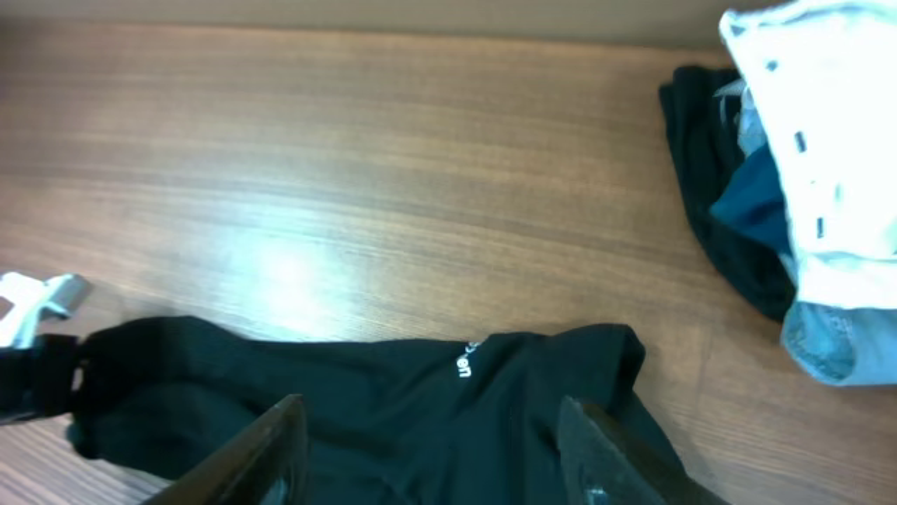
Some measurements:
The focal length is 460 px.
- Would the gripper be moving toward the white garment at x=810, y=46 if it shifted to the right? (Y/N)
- Y
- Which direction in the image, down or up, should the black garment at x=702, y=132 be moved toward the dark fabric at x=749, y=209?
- down
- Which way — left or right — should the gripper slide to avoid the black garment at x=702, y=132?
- left
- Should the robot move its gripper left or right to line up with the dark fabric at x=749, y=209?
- right
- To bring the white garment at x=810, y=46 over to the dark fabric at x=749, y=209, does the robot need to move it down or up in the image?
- down
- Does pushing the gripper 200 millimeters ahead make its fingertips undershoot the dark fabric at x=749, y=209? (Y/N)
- Y
